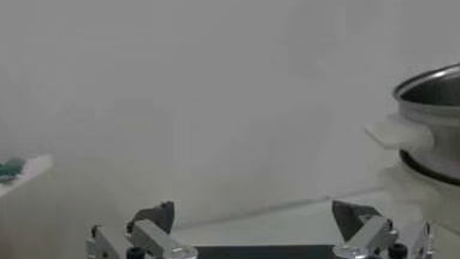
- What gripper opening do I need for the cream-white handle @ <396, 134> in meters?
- around 0.064 metres
